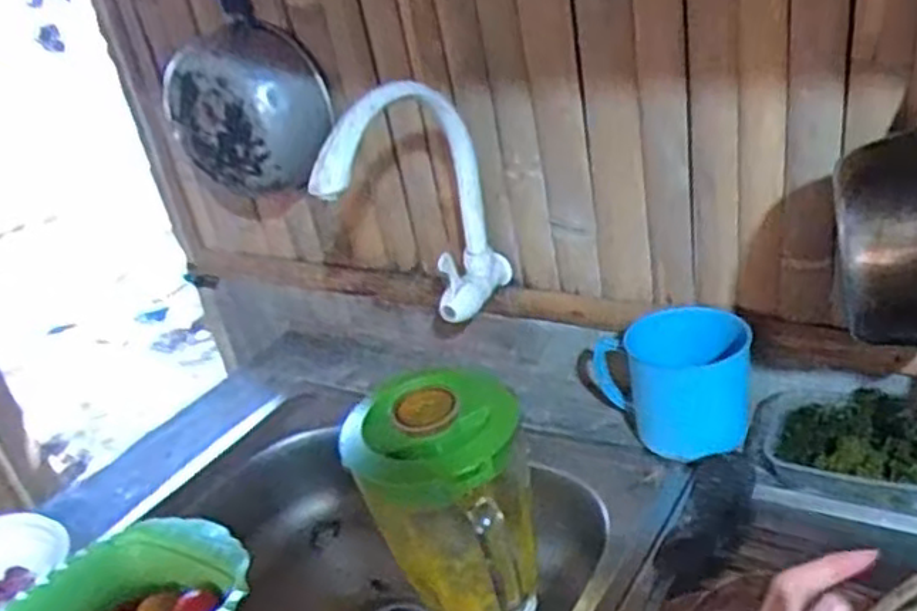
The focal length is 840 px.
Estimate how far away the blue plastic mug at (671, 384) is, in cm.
80.2
